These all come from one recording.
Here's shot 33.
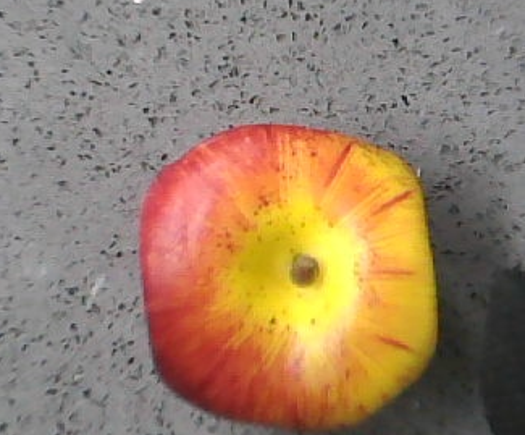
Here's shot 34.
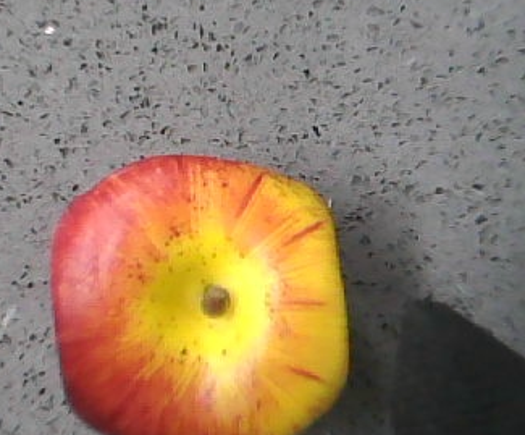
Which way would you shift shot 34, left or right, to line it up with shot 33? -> right
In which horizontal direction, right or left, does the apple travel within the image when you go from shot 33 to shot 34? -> left
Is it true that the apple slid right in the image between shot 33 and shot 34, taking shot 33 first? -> no
